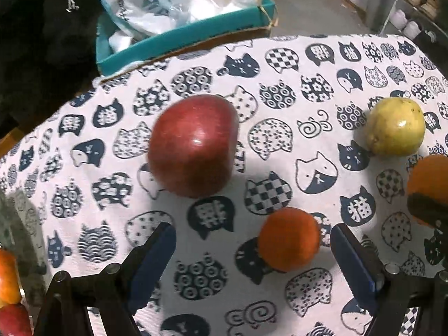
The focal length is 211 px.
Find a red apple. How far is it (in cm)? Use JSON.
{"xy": [193, 144], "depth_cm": 11.4}
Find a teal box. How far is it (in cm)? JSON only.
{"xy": [184, 34], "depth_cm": 29.2}
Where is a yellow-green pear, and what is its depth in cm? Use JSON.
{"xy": [395, 127], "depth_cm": 14.9}
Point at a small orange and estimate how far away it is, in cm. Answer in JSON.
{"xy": [289, 238], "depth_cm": 12.5}
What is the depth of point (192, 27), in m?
0.288
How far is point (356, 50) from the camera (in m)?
0.235
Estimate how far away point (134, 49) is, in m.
0.266
